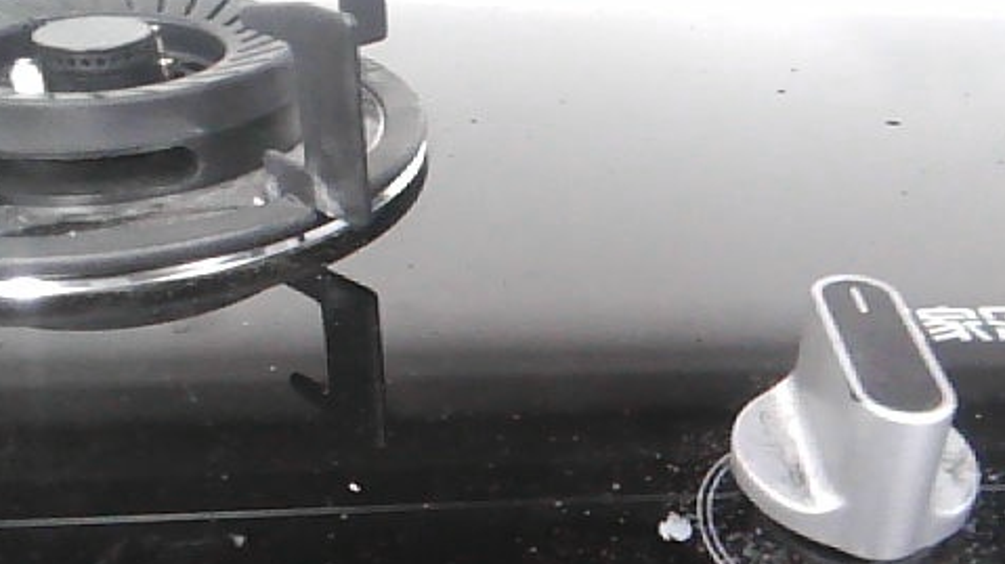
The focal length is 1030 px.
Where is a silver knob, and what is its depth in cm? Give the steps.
Location: (852, 456)
Endpoints: (812, 537), (925, 340)
Size in the image = sqrt((925 - 812)^2 + (537 - 340)^2) = 227 px
True size ≈ 3.7 cm
Depth = focal length * true size / size in the image = 1030 * 3.7 / 227 = 16.8 cm
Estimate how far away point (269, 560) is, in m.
0.19
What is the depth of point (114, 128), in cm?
27.0
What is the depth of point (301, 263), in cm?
27.2
